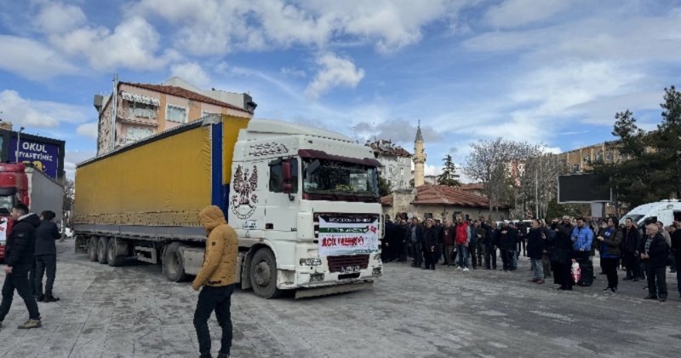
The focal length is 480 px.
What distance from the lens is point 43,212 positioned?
29.0 feet

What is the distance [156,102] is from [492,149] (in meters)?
35.3

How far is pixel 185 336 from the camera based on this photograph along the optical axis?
6.60 meters

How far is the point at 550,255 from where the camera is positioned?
13.3 m

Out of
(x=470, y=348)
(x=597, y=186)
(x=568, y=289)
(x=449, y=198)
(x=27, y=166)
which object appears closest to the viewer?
(x=470, y=348)

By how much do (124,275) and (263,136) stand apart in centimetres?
660

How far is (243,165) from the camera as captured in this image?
10.3m

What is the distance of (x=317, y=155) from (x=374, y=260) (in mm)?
2642

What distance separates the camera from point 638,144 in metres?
32.3

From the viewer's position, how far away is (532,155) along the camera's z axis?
157 feet

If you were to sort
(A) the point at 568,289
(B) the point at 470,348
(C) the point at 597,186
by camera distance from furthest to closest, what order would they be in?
(C) the point at 597,186, (A) the point at 568,289, (B) the point at 470,348

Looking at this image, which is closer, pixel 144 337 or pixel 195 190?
pixel 144 337

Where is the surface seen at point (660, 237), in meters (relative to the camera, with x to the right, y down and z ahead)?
(6.82, 1.24, 10.22)

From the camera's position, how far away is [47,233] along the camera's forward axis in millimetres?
8914

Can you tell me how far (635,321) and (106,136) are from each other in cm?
5897

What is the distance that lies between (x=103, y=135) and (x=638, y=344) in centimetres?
6387

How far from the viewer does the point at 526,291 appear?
11.5 meters

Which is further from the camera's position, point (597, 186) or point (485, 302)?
point (597, 186)

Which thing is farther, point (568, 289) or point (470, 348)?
point (568, 289)

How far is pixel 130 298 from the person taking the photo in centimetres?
961

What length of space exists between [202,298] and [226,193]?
5589 millimetres

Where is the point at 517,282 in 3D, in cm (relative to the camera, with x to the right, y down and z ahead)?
(481, 282, 1305)

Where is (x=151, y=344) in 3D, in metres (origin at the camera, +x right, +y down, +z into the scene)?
(-2.44, 2.13, 6.16)
